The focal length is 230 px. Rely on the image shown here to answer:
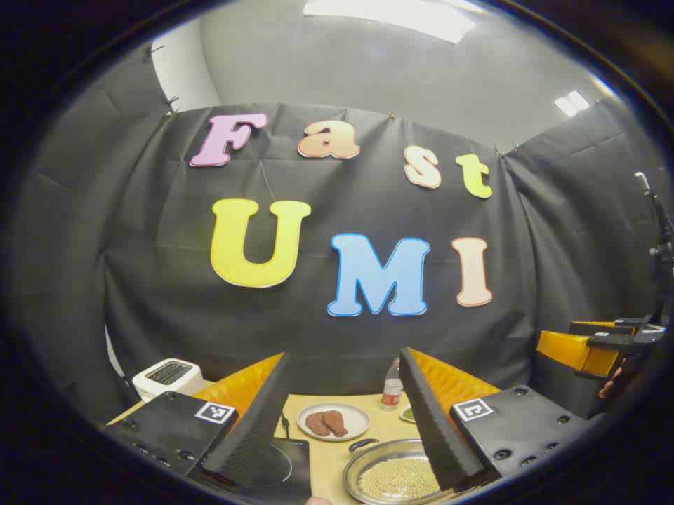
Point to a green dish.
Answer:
(408, 414)

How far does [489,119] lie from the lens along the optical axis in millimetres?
1413

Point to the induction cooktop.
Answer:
(275,470)

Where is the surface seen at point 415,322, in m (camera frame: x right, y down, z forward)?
(0.264, 0.271, 0.692)

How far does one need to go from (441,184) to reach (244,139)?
0.831 meters

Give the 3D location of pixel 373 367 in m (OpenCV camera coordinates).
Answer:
(0.122, 0.448, 0.672)

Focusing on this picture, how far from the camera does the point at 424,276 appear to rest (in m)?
0.721

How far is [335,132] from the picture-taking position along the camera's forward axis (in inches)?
32.06

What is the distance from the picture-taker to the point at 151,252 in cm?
65.0

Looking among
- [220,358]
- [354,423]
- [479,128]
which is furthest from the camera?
[479,128]

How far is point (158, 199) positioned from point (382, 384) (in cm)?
119.4

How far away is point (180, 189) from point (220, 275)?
0.438 metres

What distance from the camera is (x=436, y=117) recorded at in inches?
64.54

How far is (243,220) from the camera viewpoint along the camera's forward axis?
68.8 centimetres

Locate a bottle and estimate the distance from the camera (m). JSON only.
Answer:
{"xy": [392, 386], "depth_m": 0.540}

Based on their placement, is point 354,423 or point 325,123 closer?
point 354,423

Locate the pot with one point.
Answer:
(394, 477)

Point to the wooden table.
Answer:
[331,459]

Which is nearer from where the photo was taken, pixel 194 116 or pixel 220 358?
pixel 220 358

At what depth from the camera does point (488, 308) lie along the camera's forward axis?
71.1 cm

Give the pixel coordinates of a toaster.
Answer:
(167, 377)

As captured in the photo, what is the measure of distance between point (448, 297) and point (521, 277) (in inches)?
16.73

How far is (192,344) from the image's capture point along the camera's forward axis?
622mm
